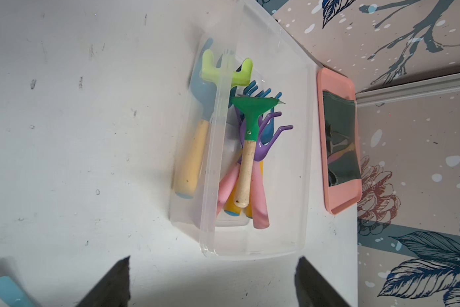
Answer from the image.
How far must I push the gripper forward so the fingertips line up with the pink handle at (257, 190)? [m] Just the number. 0.218
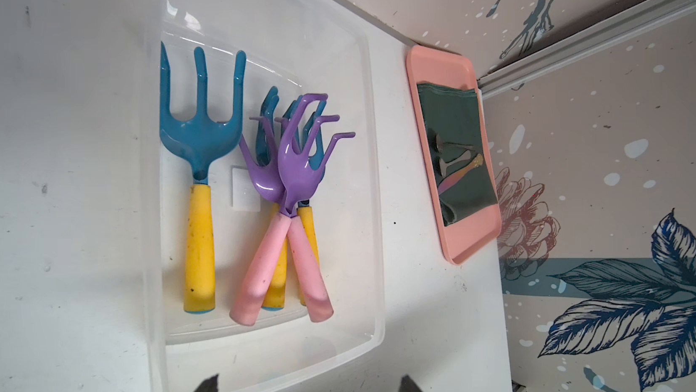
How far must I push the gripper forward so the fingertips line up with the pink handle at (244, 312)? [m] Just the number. 0.133
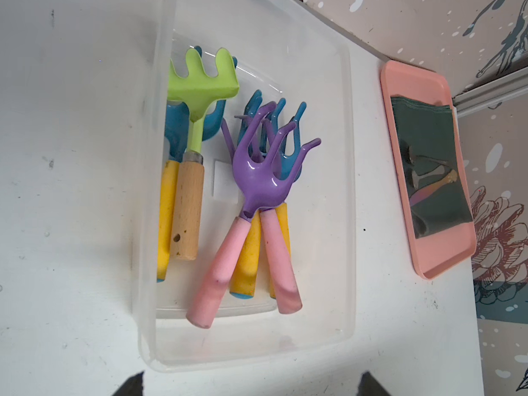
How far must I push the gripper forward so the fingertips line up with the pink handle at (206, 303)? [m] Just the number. 0.139
